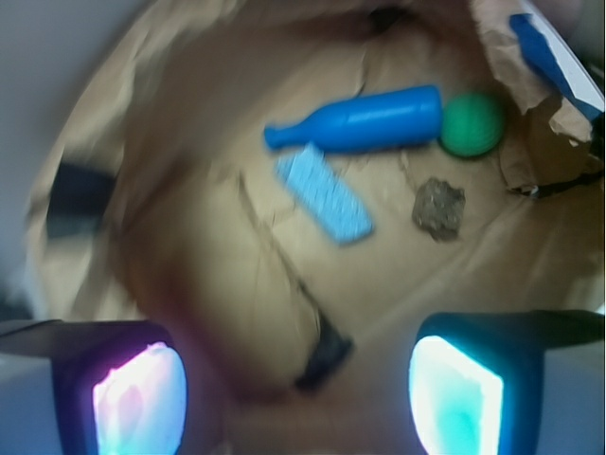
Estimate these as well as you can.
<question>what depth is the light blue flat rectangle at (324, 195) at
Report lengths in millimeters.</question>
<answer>193 mm</answer>
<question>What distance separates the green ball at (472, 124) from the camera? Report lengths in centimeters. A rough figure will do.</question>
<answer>19 cm</answer>
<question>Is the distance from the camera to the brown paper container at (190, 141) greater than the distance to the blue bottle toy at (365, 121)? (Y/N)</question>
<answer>Y</answer>
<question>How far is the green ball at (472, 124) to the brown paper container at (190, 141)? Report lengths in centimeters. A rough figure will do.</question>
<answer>18 cm</answer>
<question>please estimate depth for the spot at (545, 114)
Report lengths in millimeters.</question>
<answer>121 mm</answer>
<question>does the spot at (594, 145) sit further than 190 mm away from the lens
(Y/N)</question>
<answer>N</answer>
